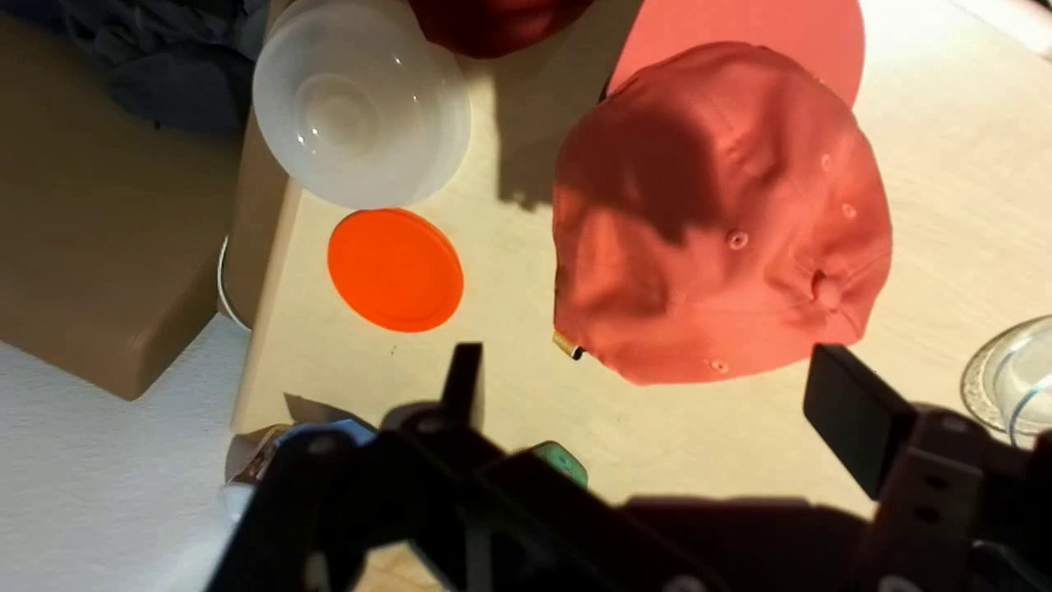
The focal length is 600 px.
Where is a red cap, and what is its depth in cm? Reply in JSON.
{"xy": [480, 27], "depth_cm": 48.1}
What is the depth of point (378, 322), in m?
0.689
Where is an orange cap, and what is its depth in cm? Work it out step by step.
Location: (396, 274)
Edges: (329, 270), (461, 270)
Apparent size = 461 - 329 = 132 px
Physical size ≈ 14.9 cm
Distance = focal length × physical size / apparent size = 600 × 14.9 / 132 = 67.7 cm
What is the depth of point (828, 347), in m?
0.150
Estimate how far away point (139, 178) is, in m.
0.783
